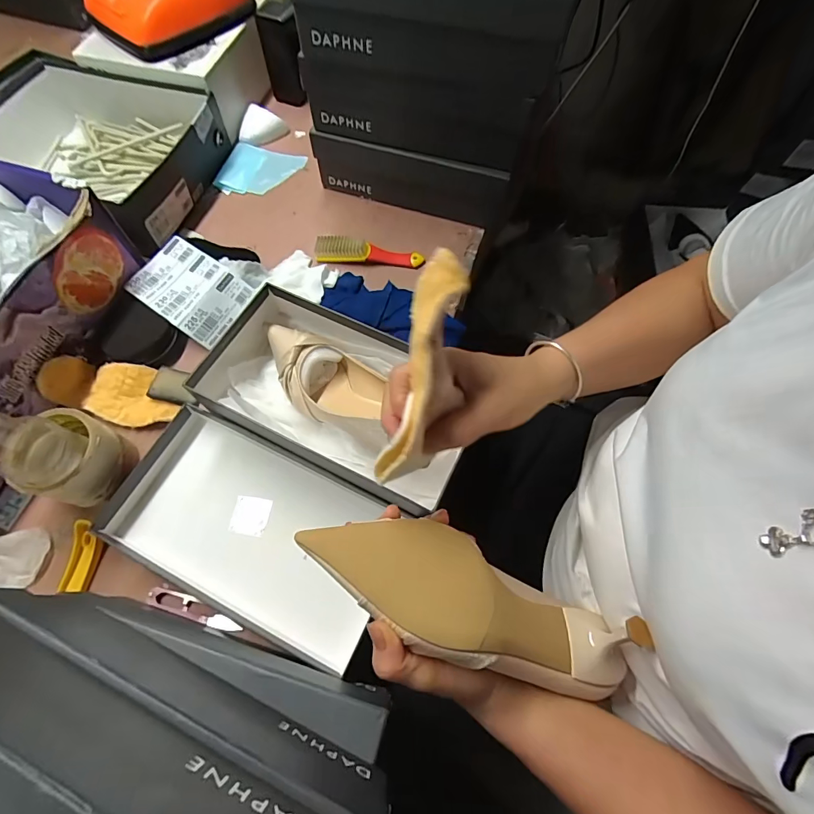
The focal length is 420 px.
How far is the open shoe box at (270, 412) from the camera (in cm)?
48.8
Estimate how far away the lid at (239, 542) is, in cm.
47.1
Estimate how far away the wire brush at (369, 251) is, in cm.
61.9
